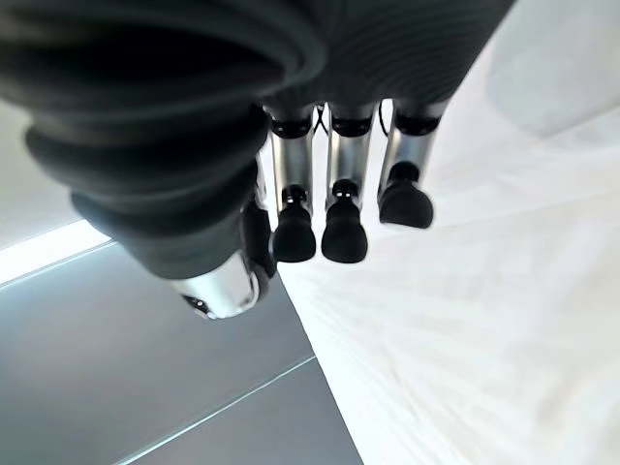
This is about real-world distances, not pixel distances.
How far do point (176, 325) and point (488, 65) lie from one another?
1237 millimetres

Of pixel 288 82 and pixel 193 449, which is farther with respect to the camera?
pixel 193 449

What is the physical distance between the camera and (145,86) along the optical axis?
62 millimetres

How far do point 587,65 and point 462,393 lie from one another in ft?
1.140

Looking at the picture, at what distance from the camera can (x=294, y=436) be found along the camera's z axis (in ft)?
3.688

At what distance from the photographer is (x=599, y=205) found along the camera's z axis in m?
0.166

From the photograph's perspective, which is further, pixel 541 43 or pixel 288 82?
pixel 541 43

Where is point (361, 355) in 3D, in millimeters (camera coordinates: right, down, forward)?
(137, 223, 634)

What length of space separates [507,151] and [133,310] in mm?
1292

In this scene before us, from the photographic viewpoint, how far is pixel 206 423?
3.598 feet

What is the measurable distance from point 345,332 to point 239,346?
64.4 centimetres

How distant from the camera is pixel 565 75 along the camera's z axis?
147mm

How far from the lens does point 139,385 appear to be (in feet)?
3.683

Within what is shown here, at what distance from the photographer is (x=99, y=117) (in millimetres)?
65

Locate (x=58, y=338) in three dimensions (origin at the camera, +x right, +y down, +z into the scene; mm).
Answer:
(-875, 338, 1133)

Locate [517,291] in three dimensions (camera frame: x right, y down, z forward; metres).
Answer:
(0.175, 0.034, 0.241)

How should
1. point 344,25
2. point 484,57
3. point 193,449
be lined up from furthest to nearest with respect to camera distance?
point 193,449 → point 484,57 → point 344,25

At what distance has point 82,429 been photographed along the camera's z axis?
107.0 cm

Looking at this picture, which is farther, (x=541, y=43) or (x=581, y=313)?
(x=581, y=313)

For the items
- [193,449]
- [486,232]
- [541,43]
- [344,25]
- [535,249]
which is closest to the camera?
[344,25]

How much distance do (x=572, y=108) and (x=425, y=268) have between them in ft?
0.710

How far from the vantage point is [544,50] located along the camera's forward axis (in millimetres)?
149

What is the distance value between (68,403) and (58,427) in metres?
0.082
